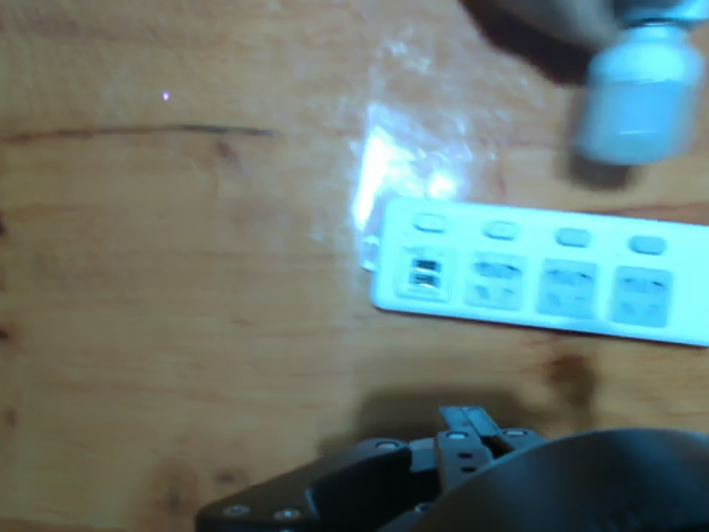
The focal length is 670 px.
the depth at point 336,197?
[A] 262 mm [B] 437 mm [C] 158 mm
[B]
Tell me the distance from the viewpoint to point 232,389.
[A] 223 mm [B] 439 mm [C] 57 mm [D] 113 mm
[B]
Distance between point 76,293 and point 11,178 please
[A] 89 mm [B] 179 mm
[A]
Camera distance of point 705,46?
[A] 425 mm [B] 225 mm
[A]
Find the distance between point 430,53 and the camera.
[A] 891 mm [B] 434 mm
[B]
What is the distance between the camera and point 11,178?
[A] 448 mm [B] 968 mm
[A]
